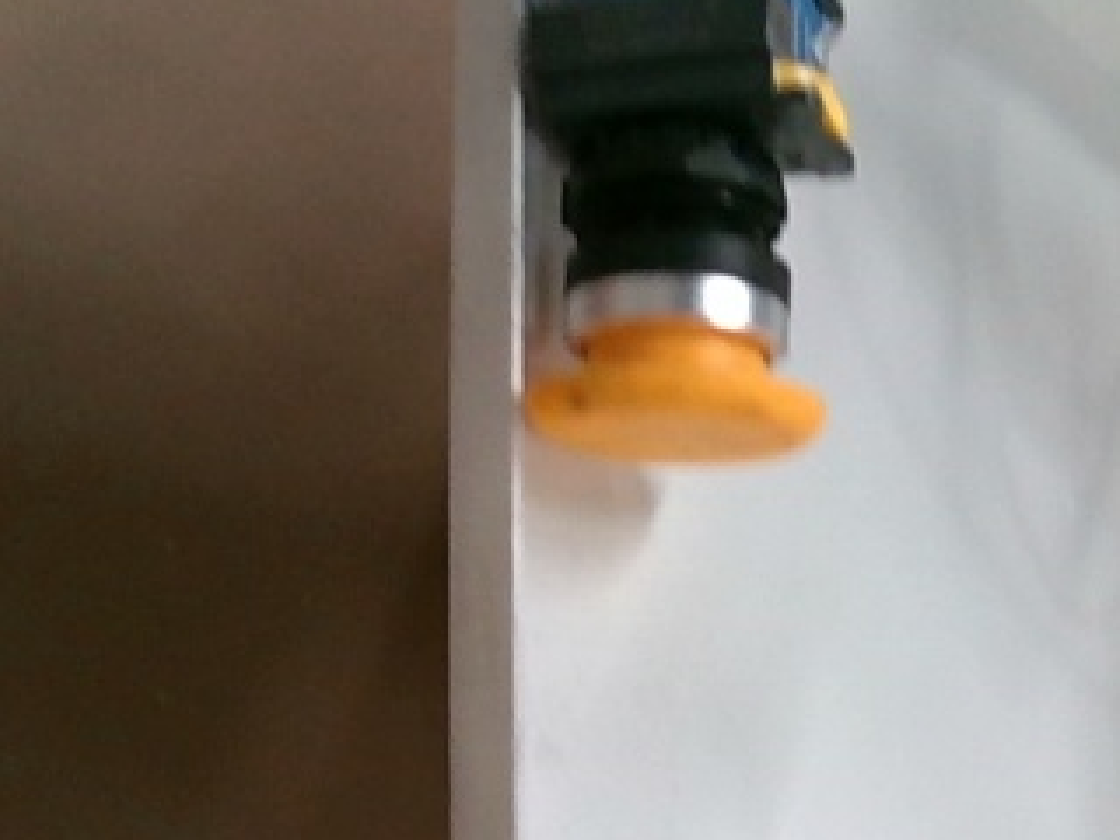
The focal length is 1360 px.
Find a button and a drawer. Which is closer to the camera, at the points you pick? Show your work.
Button: at (677, 120), depth ≈ 16.8 cm
Drawer: at (820, 785), depth ≈ 24.3 cm
Depths: 16.8 < 24.3
Closer to the camera: button
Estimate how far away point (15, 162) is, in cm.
33.3
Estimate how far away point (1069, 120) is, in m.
0.337
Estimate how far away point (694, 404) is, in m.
0.170
